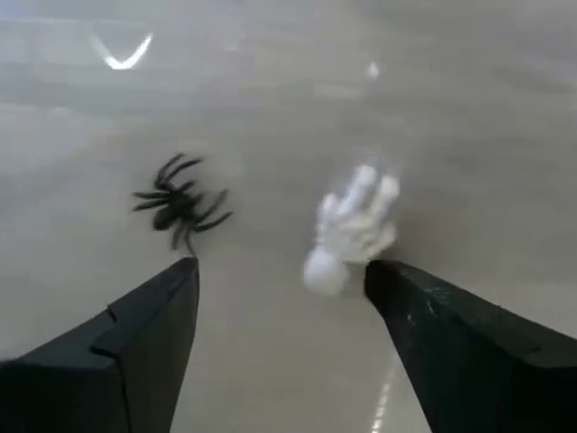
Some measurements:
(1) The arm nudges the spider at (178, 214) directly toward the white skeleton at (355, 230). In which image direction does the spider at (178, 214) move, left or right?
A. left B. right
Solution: B
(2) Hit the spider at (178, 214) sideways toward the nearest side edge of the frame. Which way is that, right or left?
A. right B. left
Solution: B
